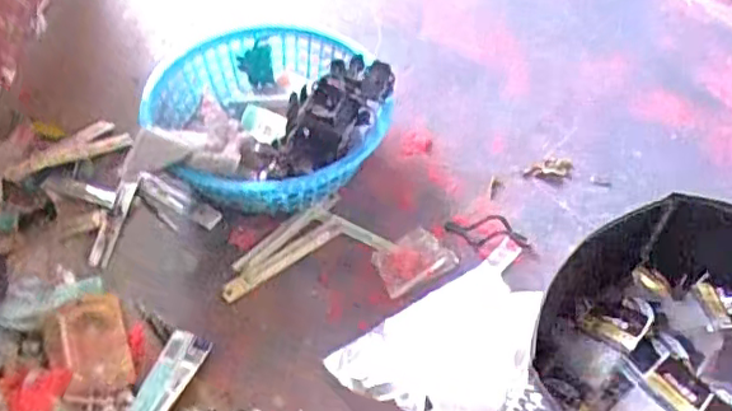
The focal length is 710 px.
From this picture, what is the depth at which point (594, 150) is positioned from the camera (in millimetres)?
1041

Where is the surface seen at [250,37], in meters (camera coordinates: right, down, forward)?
(-0.162, -0.236, 1.003)

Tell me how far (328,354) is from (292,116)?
0.946 ft

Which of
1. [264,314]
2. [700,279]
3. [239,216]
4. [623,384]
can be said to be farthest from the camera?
[239,216]

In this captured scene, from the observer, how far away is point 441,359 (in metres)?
0.78

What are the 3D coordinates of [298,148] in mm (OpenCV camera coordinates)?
(-80, -68, 840)

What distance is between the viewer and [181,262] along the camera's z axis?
0.90 metres

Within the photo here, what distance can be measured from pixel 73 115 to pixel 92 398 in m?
0.58

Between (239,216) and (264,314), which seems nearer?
(264,314)

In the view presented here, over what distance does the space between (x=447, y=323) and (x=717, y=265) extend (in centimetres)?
30.3

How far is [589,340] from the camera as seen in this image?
727 mm

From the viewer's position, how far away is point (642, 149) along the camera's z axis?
3.454 feet

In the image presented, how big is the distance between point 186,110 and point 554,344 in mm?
592

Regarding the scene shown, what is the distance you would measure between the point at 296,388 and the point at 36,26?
2.501 feet

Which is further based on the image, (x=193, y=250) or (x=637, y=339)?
(x=193, y=250)

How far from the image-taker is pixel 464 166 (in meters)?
1.00

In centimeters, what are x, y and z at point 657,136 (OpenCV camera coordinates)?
(44.9, -10.6, 108.0)

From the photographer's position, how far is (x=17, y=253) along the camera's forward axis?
2.956 feet

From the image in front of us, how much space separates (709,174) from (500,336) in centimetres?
43.5

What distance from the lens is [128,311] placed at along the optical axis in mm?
862

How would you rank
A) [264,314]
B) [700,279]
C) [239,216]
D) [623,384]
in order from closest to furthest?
[623,384] → [700,279] → [264,314] → [239,216]

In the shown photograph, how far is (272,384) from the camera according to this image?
0.80 metres
